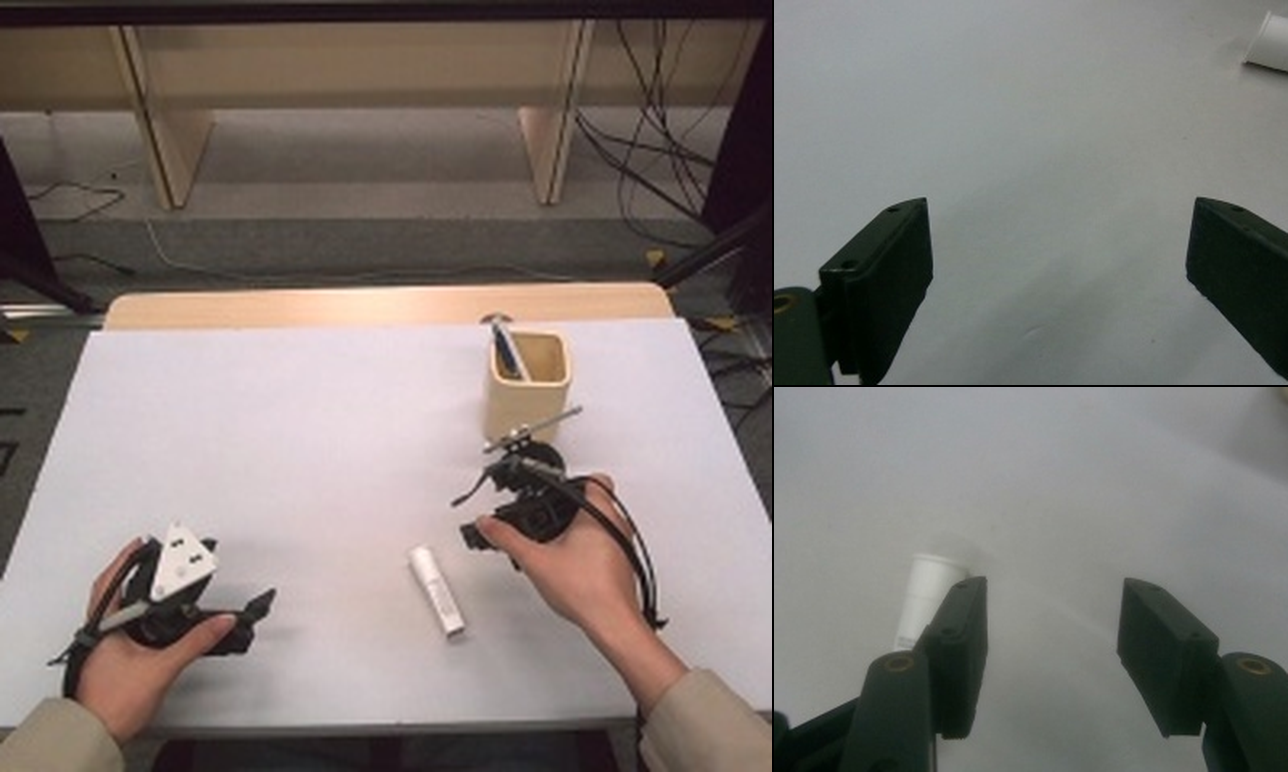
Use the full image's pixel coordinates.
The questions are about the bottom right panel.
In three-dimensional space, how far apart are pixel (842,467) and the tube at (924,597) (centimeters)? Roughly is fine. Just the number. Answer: 11
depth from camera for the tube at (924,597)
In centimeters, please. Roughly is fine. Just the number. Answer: 14
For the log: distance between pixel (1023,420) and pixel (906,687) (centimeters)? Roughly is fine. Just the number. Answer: 16
